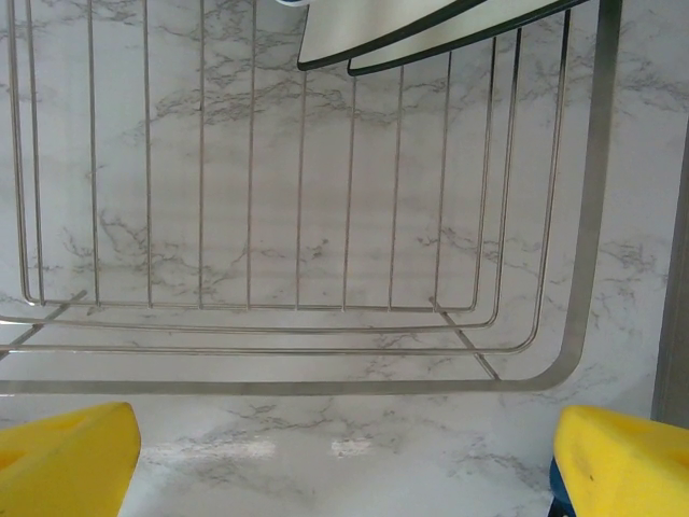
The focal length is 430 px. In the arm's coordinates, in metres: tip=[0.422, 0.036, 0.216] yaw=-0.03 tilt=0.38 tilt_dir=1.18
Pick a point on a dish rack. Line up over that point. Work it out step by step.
Dish rack: at (135, 312)
Where the gripper would land: (308, 292)
Error right in the image ≈ -0.116 m
Error up in the image ≈ -0.012 m
Image right, in the arm's axes = (cos(yaw), sin(yaw)) = (cos(-0.03), sin(-0.03)) = (1.000, -0.030)
Image up, in the arm's axes = (-sin(yaw), cos(yaw)) = (0.030, 1.000)
Move = error right * image right + error up * image up = -0.116 * (1.000, -0.030) + (-0.012) * (0.030, 1.000) = (-0.116, -0.009) m
New position = tip + move = (0.422, 0.036) + (-0.116, -0.009) = (0.306, 0.027) m
Length of the move = sqrt((-0.116)^2 + (-0.009)^2) = 0.116 m
Lined up to begin with (within 0.02 m)? 0.116 >= 0.02, so no
